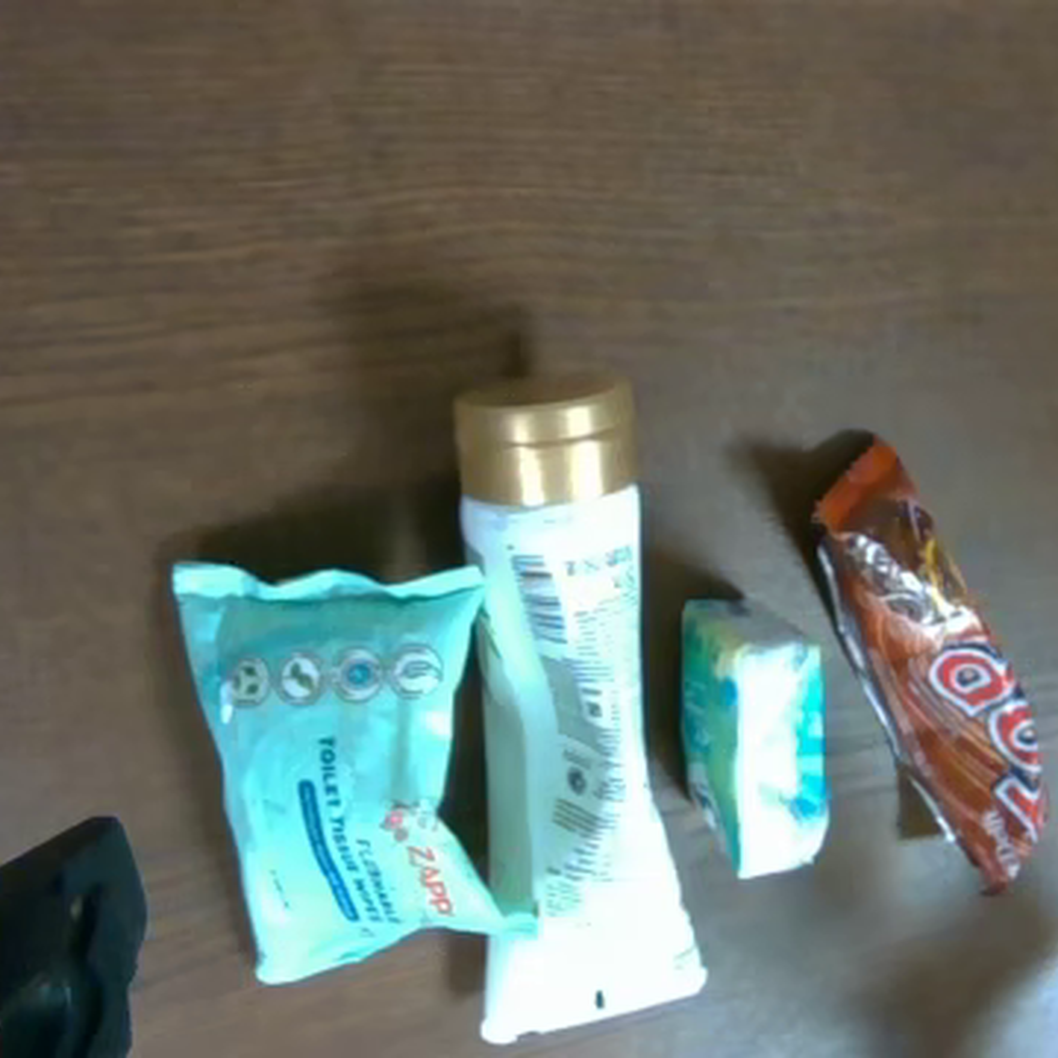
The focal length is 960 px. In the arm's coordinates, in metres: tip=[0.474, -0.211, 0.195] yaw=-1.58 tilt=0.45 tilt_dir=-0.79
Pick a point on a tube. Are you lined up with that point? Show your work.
Tube: pixel (603, 965)
Spot straight below the gripper: (396, 547)
Error right in the image ~ 0.058 m
Error up in the image ~ -0.134 m
Image right, in the arm's axes = (cos(yaw), sin(yaw)) = (cos(-1.58), sin(-1.58)) = (-0.009, -1.000)
Image up, in the arm's axes = (-sin(yaw), cos(yaw)) = (1.000, -0.009)
Move = error right * image right + error up * image up = 0.058 * (-0.009, -1.000) + (-0.134) * (1.000, -0.009) = (-0.135, -0.057) m
Target = tip + move = (0.474, -0.211) + (-0.135, -0.057) = (0.339, -0.268) m
Distance to move = sqrt((-0.135)**2 + (-0.057)**2) = 0.147 m
Lined up (within 0.02 m)? 0.147 >= 0.02, so no
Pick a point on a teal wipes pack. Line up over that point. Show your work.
Teal wipes pack: pixel (330, 650)
Spot straight below the gripper: (396, 547)
Error right in the image ~ -0.022 m
Error up in the image ~ -0.021 m
Image right, in the arm's axes = (cos(yaw), sin(yaw)) = (cos(-1.58), sin(-1.58)) = (-0.009, -1.000)
Image up, in the arm's axes = (-sin(yaw), cos(yaw)) = (1.000, -0.009)
Move = error right * image right + error up * image up = -0.022 * (-0.009, -1.000) + (-0.021) * (1.000, -0.009) = (-0.021, 0.022) m
Target = tip + move = (0.474, -0.211) + (-0.021, 0.022) = (0.453, -0.189) m
Distance to move = sqrt((-0.021)**2 + 0.022**2) = 0.030 m
Lined up before the move (within 0.02 m)? 0.030 >= 0.02, so no
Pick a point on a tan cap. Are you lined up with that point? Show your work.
Tan cap: pixel (545, 427)
Spot straight below the gripper: (396, 547)
Error right in the image ~ 0.033 m
Error up in the image ~ 0.038 m
Image right, in the arm's axes = (cos(yaw), sin(yaw)) = (cos(-1.58), sin(-1.58)) = (-0.009, -1.000)
Image up, in the arm's axes = (-sin(yaw), cos(yaw)) = (1.000, -0.009)
Move = error right * image right + error up * image up = 0.033 * (-0.009, -1.000) + 0.038 * (1.000, -0.009) = (0.038, -0.033) m
Target = tip + move = (0.474, -0.211) + (0.038, -0.033) = (0.512, -0.244) m
Distance to move = sqrt(0.038**2 + (-0.033)**2) = 0.050 m
Lined up (within 0.02 m)? 0.050 >= 0.02, so no
